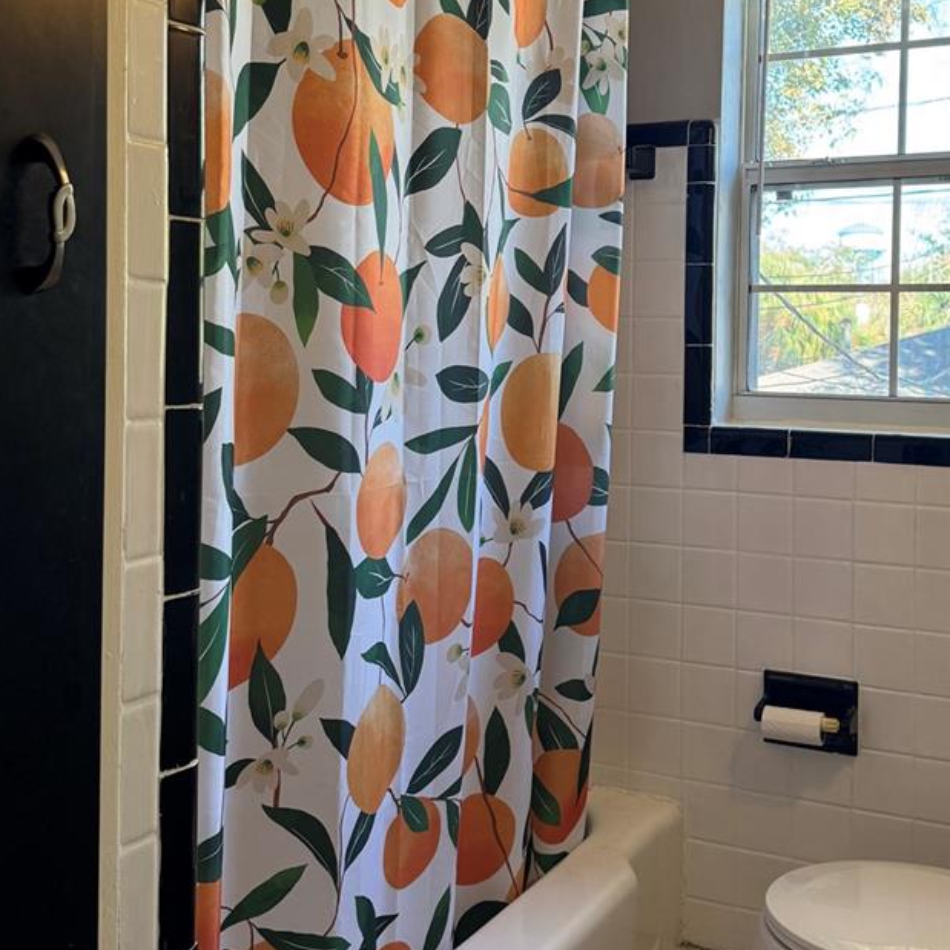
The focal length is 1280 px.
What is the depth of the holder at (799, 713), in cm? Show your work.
Edges: (753, 706), (858, 720)
Actual size ≈ 18.8 cm
Size in the image = √((858 - 753)² + (720 - 706)²) = 106 px
Depth = focal length × actual size / size in the image = 1280 × 18.8 / 106 = 227.0 cm
